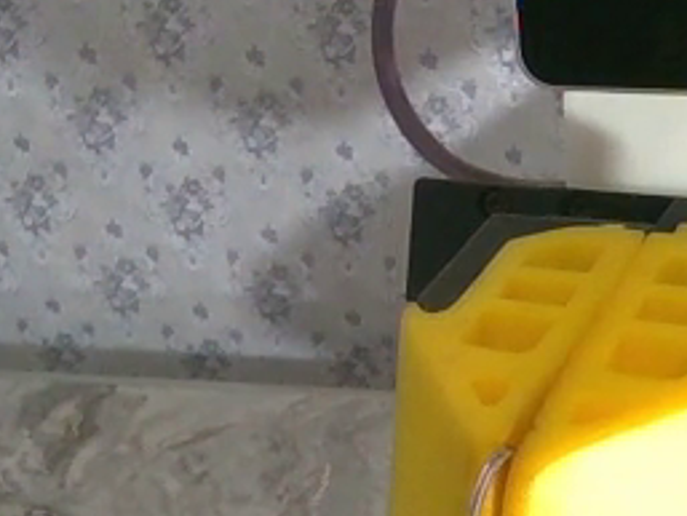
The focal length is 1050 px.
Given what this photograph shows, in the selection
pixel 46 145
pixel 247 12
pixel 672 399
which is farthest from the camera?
pixel 46 145

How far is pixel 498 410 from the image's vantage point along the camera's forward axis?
115 mm

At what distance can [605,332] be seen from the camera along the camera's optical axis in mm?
127

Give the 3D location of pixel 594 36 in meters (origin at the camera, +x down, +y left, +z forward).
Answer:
(-0.037, -0.042, 0.173)

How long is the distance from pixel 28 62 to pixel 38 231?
0.13 meters

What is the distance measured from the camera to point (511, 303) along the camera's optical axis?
0.14 meters

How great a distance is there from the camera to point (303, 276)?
777 mm

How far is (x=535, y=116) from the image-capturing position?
27.22 inches

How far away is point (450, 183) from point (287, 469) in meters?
0.48

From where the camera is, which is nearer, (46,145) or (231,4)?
(231,4)

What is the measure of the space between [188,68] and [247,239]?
129 millimetres

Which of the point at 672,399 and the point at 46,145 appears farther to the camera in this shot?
the point at 46,145

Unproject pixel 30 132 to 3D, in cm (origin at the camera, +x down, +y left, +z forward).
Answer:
(-8.8, 21.8, 76.6)

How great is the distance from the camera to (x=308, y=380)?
813mm

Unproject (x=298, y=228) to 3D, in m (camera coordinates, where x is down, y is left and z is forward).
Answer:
(-0.021, 0.031, 0.760)

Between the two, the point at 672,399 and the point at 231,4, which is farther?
the point at 231,4

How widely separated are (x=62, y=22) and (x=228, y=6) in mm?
115

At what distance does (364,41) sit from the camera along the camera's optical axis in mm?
693

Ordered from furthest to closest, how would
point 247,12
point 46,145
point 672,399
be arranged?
point 46,145 → point 247,12 → point 672,399

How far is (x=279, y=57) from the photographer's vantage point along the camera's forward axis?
0.71 meters

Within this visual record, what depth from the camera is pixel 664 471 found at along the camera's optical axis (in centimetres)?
11.0

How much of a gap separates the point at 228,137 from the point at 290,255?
3.78 inches

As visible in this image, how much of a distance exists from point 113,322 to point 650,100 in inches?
27.22
